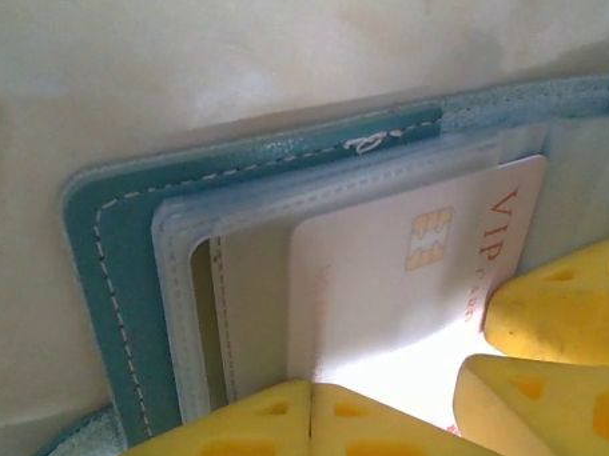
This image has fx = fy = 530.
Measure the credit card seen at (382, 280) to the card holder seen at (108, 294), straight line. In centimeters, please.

4.3 centimeters

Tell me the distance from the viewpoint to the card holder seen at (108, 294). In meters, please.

0.068 meters

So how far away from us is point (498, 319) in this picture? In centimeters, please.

11.0 centimeters

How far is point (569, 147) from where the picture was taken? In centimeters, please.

9.7 centimeters

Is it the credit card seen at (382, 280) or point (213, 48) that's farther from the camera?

The credit card seen at (382, 280)

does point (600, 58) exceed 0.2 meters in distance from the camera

Nope

